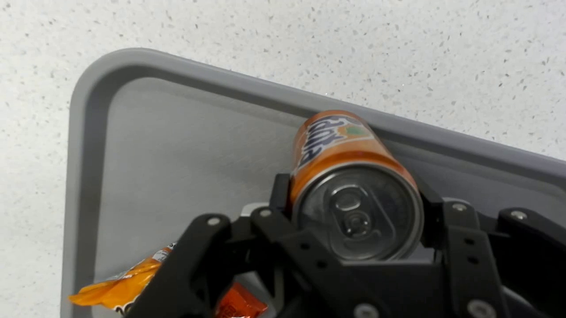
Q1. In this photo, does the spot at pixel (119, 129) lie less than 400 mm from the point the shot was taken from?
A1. Yep

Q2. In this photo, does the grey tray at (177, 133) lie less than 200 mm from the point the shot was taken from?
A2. Nope

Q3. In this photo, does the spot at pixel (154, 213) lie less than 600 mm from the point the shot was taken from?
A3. Yep

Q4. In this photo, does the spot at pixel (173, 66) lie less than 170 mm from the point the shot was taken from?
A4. Nope

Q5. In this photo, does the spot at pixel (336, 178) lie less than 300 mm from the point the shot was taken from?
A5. Yep

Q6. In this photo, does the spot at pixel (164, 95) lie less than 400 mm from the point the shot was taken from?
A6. Yep

